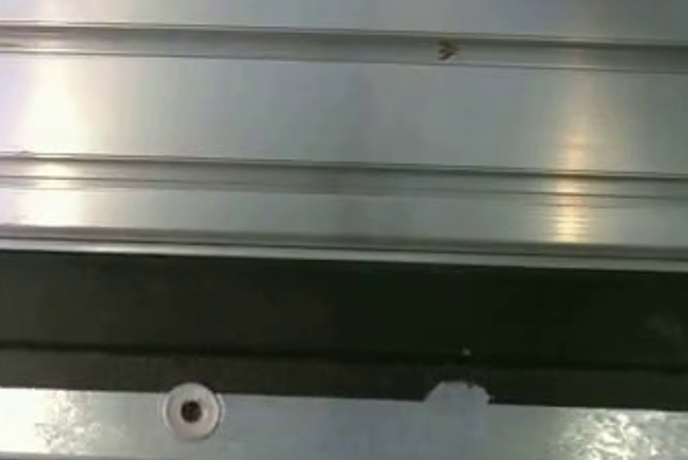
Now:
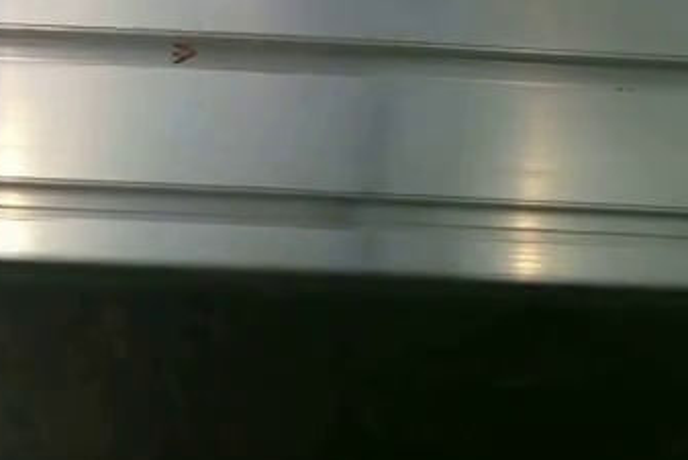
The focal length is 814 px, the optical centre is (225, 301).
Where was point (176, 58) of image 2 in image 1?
[442, 55]
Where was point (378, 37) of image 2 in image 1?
[619, 36]
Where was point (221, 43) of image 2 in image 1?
[482, 43]
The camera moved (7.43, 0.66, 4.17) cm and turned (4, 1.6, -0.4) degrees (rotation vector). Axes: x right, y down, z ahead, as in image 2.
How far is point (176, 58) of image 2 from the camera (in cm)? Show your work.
Match in image 1: (442, 55)
Lens distortion: small
Corrected for the turn = (442, 55) rotated by (-4, -1.6, 0.4) degrees = (416, 119)
Disparity in x = 416 - 176 = 240 px
Pixels from centre = 416 - 225 = 191 px
Depth = (focal length * move right - pixels from centre * move ahead) / disparity = (814 * 7.43 - 191 * 4.17) / 240 = (6048.02 - 796.47) / 240 = 5251.55 / 240 = 21.9 cm
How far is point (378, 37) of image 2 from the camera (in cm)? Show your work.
Match in image 1: (619, 36)
Lens distortion: small
Corrected for the turn = (619, 36) rotated by (-4, -1.6, 0.4) degrees = (586, 103)
Disparity in x = 586 - 378 = 208 px
Pixels from centre = 586 - 225 = 361 px
Depth = (focal length * move right - pixels from centre * move ahead) / disparity = (814 * 7.43 - 361 * 4.17) / 208 = (6048.02 - 1505.37) / 208 = 4542.65 / 208 = 21.8 cm
